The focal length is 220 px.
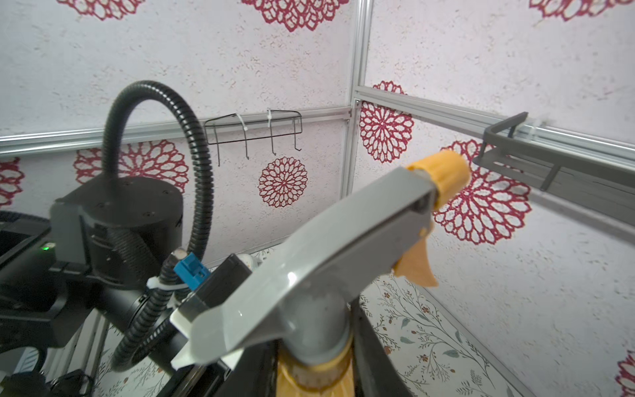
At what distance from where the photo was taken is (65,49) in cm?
39.0

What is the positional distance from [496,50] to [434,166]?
0.460m

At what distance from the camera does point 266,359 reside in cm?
6.7

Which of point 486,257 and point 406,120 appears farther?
point 406,120

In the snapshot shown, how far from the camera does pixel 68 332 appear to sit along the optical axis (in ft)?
0.523

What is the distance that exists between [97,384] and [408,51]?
2.964 ft

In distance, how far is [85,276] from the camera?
0.495 ft

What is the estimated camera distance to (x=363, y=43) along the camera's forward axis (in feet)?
2.010

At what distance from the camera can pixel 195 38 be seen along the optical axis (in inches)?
18.29

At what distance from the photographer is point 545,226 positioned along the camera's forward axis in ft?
1.215

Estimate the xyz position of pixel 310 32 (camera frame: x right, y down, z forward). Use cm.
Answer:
(-1.2, -38.2, 56.2)

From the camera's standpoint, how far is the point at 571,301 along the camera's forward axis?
0.363 metres

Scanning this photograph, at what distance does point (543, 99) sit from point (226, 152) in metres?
0.636

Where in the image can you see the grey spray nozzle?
[326, 247]

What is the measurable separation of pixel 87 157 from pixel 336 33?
0.642 m

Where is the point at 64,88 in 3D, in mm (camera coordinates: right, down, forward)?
(-462, -183, 409)

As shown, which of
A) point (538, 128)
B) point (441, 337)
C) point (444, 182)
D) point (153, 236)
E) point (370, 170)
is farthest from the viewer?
point (370, 170)

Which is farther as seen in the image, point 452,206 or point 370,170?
point 370,170
